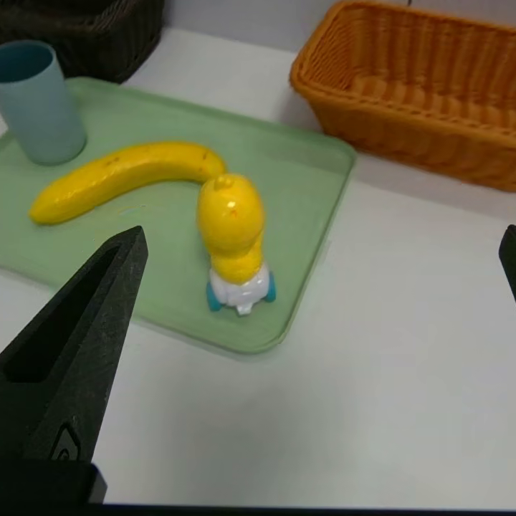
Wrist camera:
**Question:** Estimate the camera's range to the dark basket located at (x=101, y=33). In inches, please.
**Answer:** Maybe 19.4 inches.

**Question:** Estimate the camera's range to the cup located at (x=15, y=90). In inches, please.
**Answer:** Maybe 16.2 inches.

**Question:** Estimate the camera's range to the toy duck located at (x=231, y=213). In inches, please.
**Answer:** Maybe 12.5 inches.

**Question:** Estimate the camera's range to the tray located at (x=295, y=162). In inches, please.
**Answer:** Maybe 19.8 inches.

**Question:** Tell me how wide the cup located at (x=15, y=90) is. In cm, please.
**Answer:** That'd be about 6.6 centimetres.

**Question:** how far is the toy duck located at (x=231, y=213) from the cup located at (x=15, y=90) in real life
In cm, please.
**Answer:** About 25.5 centimetres apart.

